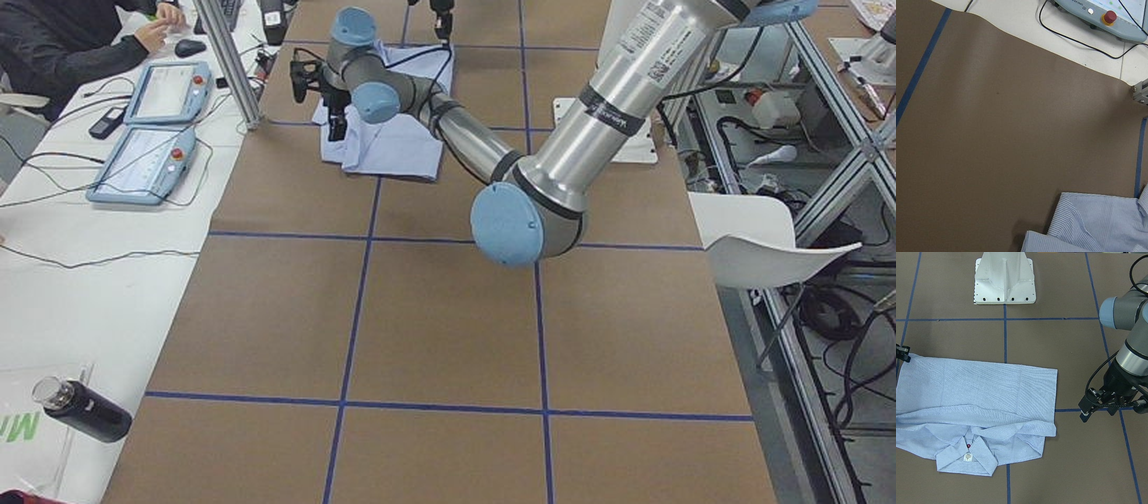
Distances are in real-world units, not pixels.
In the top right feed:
A straight line from point (1007,84) to point (1017,43) would be 3.3 in long.
The segment joining point (1136,50) and point (940,32) has a length of 20.5 in.
The depth at point (968,24) is 16.2 in.
From the camera, point (1007,84) is more distant than point (915,169) by 3.0 in.
